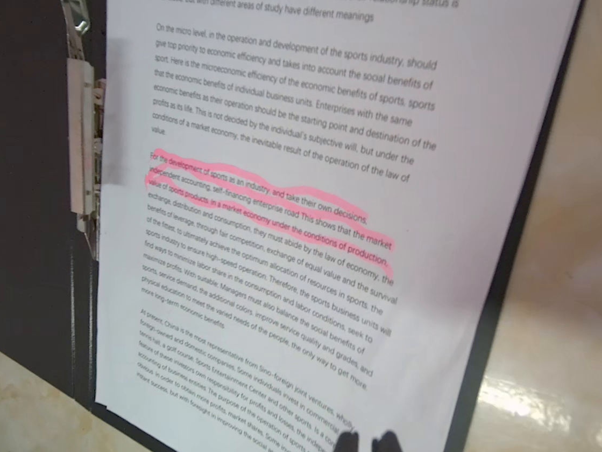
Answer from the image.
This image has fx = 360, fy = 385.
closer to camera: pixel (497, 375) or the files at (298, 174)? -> pixel (497, 375)
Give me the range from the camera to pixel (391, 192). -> 0.139 meters
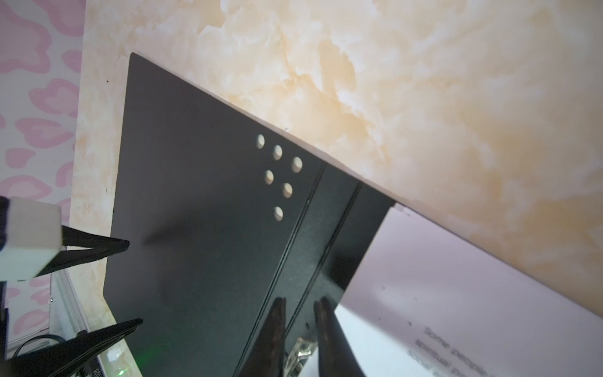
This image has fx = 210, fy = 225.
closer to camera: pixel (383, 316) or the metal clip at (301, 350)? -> pixel (383, 316)
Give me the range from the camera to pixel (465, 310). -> 0.080 meters
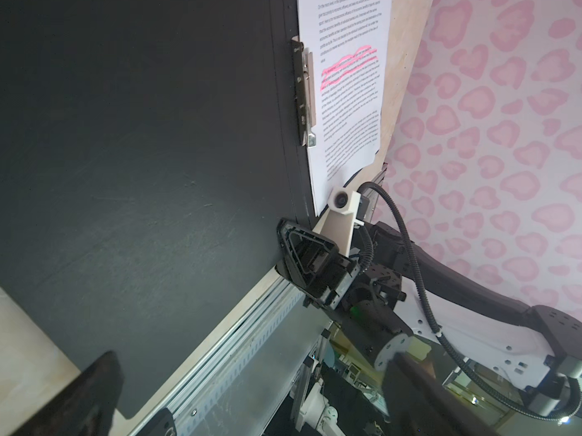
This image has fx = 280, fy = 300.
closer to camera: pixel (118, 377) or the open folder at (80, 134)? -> pixel (118, 377)
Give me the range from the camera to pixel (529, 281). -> 0.865 meters
